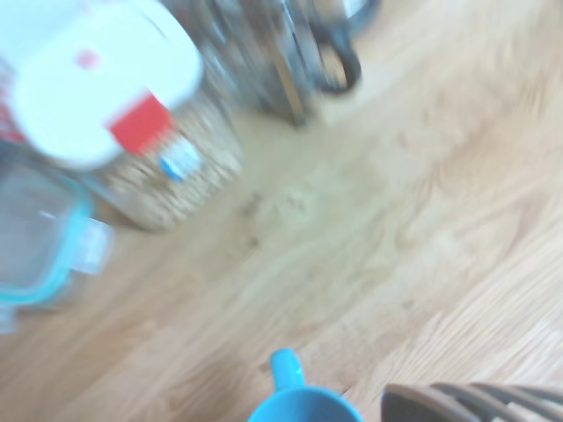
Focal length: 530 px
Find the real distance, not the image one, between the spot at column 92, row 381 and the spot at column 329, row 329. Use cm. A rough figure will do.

24 centimetres

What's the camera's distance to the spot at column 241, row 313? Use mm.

504 millimetres

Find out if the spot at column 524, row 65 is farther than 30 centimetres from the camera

yep

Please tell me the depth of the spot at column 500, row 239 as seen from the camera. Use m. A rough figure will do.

0.47 metres

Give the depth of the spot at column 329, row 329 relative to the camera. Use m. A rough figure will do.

0.47 metres

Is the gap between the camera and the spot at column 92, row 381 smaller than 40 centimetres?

nope

